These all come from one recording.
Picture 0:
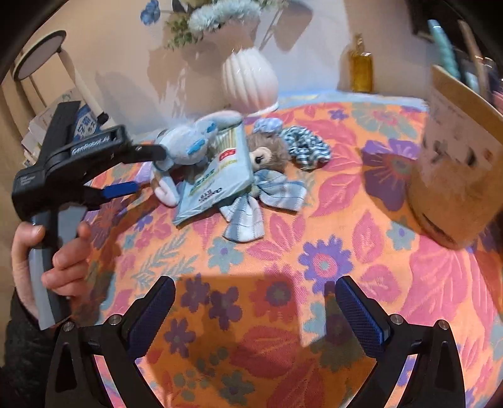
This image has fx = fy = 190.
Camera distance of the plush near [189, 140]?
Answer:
17.1cm
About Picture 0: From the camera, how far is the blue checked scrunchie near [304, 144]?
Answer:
18.2cm
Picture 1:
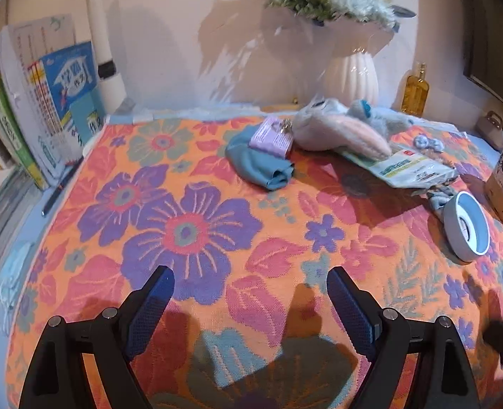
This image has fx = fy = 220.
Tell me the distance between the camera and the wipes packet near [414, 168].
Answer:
15.4cm
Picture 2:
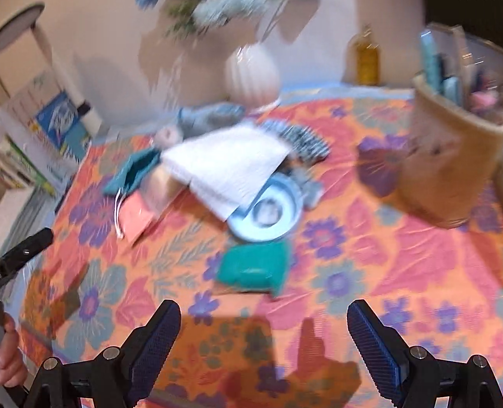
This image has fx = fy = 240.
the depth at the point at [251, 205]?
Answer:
22.7cm
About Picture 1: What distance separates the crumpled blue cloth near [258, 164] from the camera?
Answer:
20.0cm
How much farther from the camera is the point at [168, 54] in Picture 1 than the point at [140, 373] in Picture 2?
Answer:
24.4cm
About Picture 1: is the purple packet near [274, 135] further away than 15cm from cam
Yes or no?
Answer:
yes
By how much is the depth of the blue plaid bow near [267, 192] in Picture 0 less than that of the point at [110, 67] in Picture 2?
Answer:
25.3cm
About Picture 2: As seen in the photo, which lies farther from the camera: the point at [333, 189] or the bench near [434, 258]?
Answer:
the point at [333, 189]
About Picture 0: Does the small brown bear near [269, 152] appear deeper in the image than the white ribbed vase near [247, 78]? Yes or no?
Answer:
no
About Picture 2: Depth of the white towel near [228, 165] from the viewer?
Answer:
20.4cm
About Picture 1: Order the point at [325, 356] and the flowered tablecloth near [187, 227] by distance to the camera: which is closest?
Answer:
the point at [325, 356]
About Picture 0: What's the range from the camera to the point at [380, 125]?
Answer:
19.3cm
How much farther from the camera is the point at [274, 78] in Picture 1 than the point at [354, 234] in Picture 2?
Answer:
15.9cm
